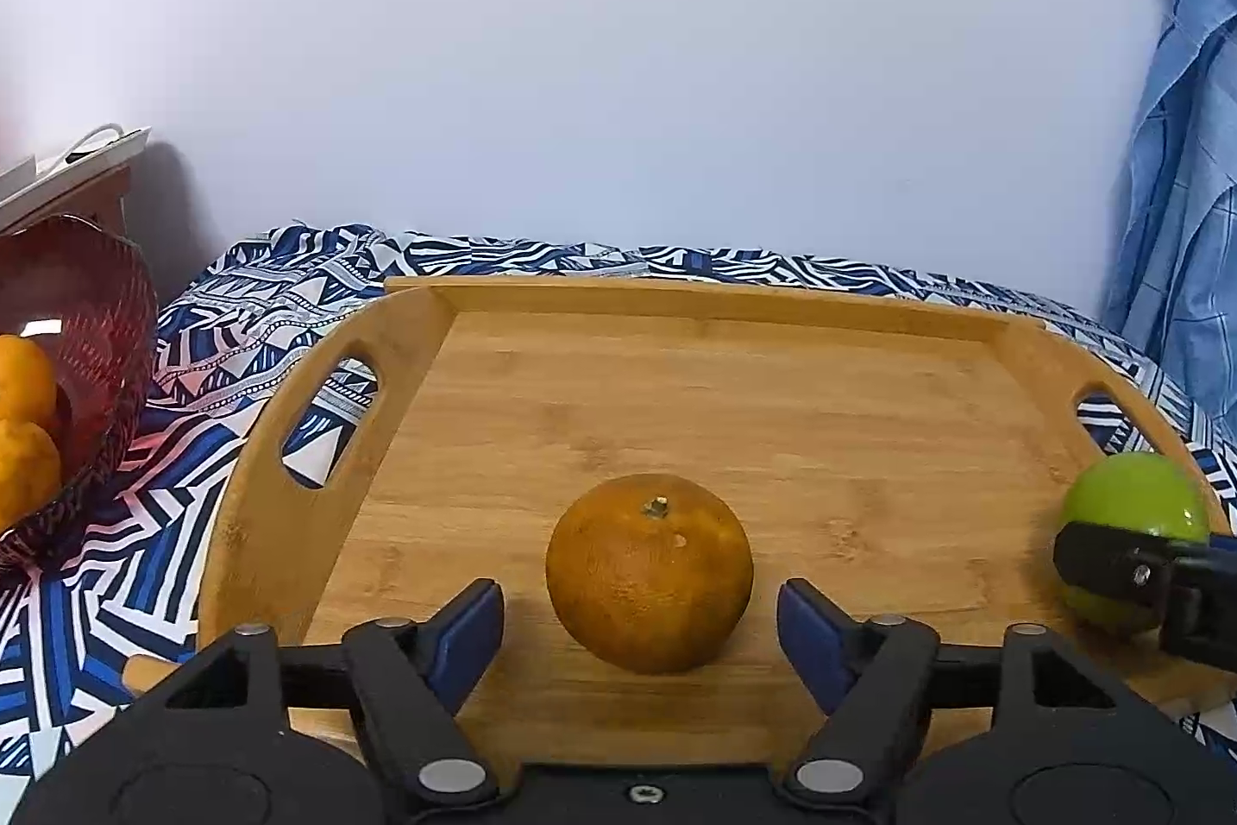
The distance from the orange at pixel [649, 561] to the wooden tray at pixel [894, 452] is 15 centimeters.
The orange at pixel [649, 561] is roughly 5 centimeters across.
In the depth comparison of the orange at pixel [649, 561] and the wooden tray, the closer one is the orange.
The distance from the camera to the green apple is 15 centimeters.
